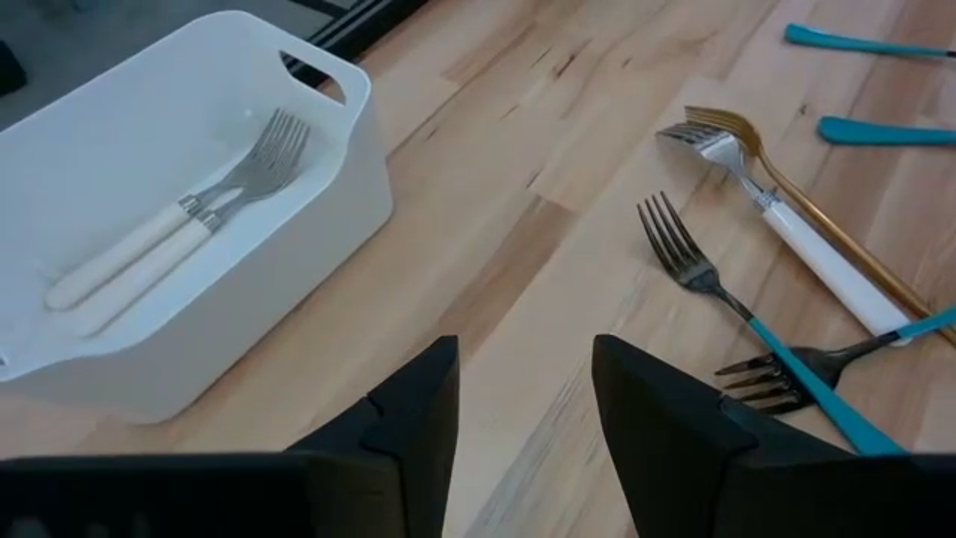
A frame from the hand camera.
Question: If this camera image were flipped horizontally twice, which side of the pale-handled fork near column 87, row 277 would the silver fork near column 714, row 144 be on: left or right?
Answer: Right

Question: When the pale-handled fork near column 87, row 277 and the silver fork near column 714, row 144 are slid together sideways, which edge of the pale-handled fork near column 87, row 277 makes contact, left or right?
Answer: Right

